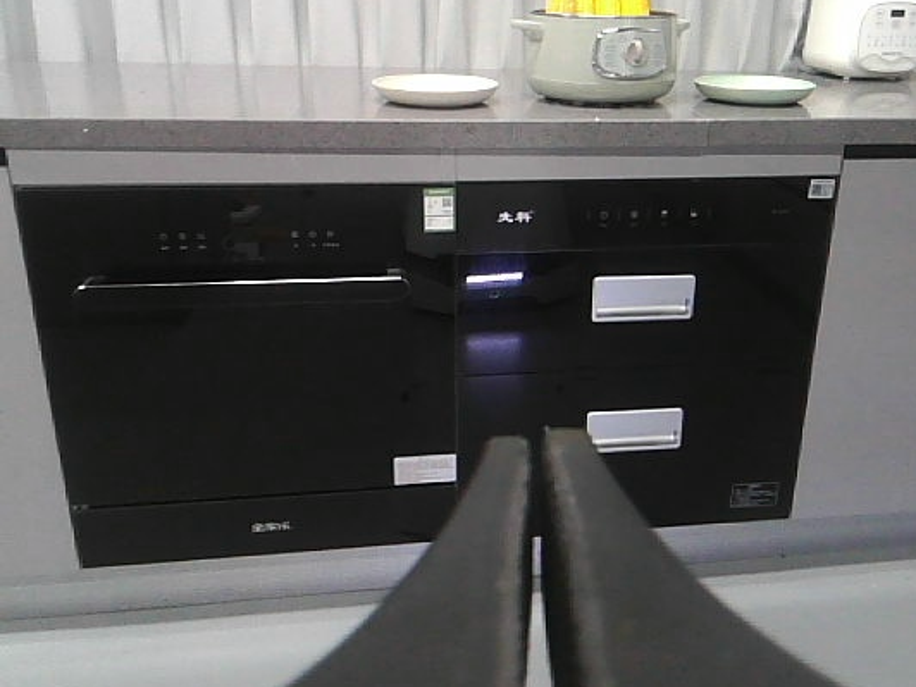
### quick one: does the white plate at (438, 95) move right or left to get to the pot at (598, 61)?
right

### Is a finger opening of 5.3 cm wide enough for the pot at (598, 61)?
nope

